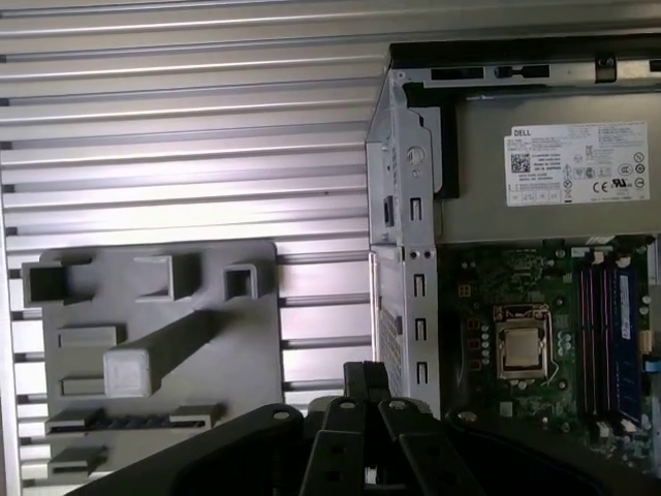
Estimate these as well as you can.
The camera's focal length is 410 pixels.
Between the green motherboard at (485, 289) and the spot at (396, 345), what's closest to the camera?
the spot at (396, 345)
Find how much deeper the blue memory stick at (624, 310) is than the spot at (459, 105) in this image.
12 centimetres
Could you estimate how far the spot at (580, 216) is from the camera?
22 centimetres
